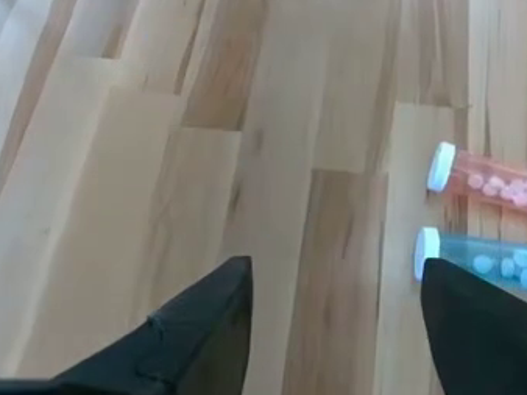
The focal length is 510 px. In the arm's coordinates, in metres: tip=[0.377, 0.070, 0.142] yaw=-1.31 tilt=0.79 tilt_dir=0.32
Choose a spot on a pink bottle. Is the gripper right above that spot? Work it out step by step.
Pink bottle: pixel (465, 174)
Where the gripper would land: (341, 365)
Offset right in the picture: about 0.072 m
Offset up in the picture: about 0.098 m
Picture right, in the arm's axes = (cos(yaw), sin(yaw)) = (cos(-1.31), sin(-1.31)) = (0.258, -0.966)
Picture up, in the arm's axes = (-sin(yaw), cos(yaw)) = (0.966, 0.258)
Move = offset right * picture right + offset up * picture up = 0.072 * (0.258, -0.966) + 0.098 * (0.966, 0.258) = (0.113, -0.044) m
New position = tip + move = (0.377, 0.070) + (0.113, -0.044) = (0.490, 0.026) m
Length of the move = sqrt(0.113^2 + (-0.044)^2) = 0.121 m
Lined up (within 0.02 m)? 0.121 >= 0.02, so no
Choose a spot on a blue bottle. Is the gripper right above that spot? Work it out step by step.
Blue bottle: pixel (510, 266)
Where the gripper would land: (341, 365)
Offset right in the picture: about 0.087 m
Offset up in the picture: about 0.045 m
Picture right, in the arm's axes = (cos(yaw), sin(yaw)) = (cos(-1.31), sin(-1.31)) = (0.258, -0.966)
Picture up, in the arm's axes = (-sin(yaw), cos(yaw)) = (0.966, 0.258)
Move = offset right * picture right + offset up * picture up = 0.087 * (0.258, -0.966) + 0.045 * (0.966, 0.258) = (0.066, -0.072) m
New position = tip + move = (0.377, 0.070) + (0.066, -0.072) = (0.443, -0.002) m
Length of the move = sqrt(0.066^2 + (-0.072)^2) = 0.098 m
Lined up (within 0.02 m)? 0.098 >= 0.02, so no
